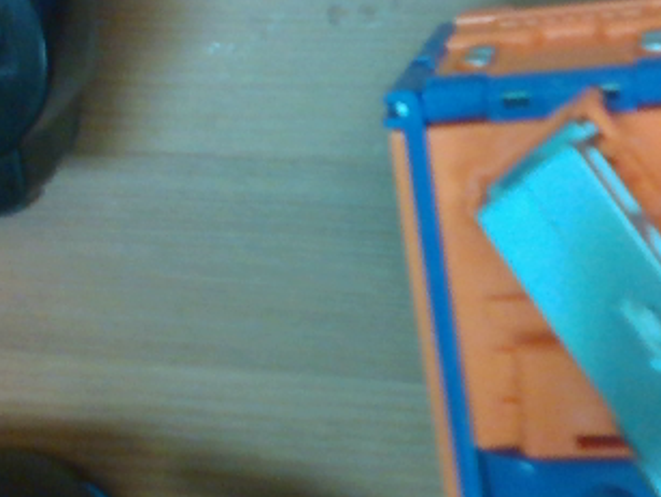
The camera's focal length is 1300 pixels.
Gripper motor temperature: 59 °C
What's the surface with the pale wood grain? A wooden tabletop
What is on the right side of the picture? It is an orange object with blue edging, with a light blue piece lying on it.
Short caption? Colorful plastic items on a wooden surface
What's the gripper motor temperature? The gripper motor is at 59 °C.
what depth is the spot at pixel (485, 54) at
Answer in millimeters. 192mm
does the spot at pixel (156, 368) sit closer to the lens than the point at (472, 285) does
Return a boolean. False
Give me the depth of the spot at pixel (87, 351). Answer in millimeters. 261mm
